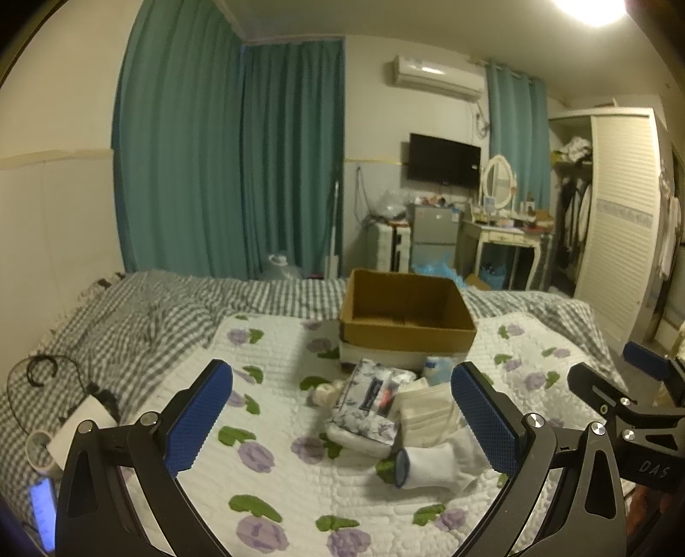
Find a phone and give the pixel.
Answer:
(43, 510)

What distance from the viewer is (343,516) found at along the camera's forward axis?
0.699ft

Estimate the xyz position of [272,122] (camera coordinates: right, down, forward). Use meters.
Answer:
(-0.612, -1.500, 2.001)

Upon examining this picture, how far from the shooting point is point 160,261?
109.2 centimetres

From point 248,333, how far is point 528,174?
2.925m

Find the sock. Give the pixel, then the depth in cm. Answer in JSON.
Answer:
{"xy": [432, 465], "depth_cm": 23.3}

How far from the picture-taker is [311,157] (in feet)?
7.124

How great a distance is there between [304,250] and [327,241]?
232 mm

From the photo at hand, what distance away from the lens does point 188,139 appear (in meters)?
1.180

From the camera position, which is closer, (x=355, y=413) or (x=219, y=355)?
(x=355, y=413)

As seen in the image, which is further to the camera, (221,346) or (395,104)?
(395,104)

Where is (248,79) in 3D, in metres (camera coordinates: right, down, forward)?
(-0.841, -1.924, 1.754)

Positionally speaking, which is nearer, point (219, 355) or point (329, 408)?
point (329, 408)

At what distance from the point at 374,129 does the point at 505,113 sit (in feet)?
4.691

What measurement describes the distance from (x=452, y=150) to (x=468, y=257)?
39.38 inches

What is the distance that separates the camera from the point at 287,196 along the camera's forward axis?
225.7 centimetres

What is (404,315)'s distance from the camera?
1.903 ft

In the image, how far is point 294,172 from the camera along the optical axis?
2.198m

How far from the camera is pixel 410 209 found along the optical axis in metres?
1.985
